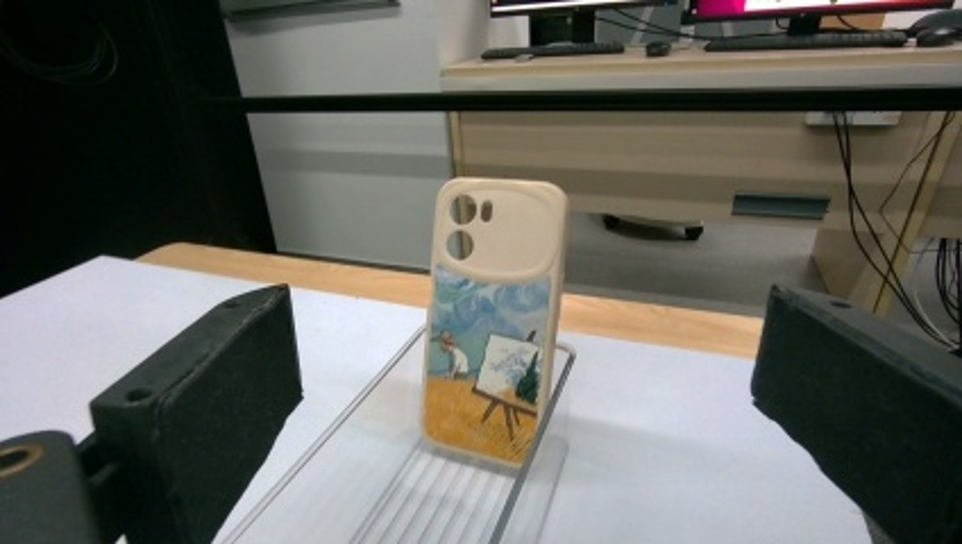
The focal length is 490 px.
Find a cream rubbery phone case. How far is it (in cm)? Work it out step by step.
Location: (500, 216)
Edges: (483, 457), (504, 179)
Size in pixels = sqrt((504 - 483)^2 + (457 - 179)^2) = 279 px
Real size: about 16.5 cm
Distance from the camera = focal length * real size / size in pixels = 490 * 16.5 / 279 = 29.0 cm
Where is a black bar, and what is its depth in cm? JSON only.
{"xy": [897, 98], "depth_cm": 81.9}
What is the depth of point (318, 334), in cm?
44.7
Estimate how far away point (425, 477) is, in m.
0.293
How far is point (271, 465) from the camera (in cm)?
31.3
